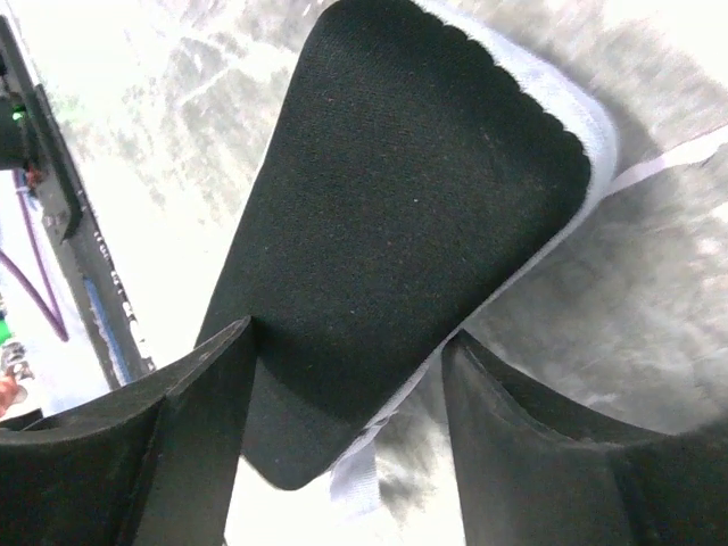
Does the gap between the lens and the point at [254, 302] exceed 10 inches?
Nope
Work out how far the point at [479, 329] is from the camera's viewpoint. Tell me briefly.
Somewhere near 6.6 inches.
Any idea how far the point at [588, 160] is from the point at [102, 424]? Tell me briefly.
About 3.6 inches apart.
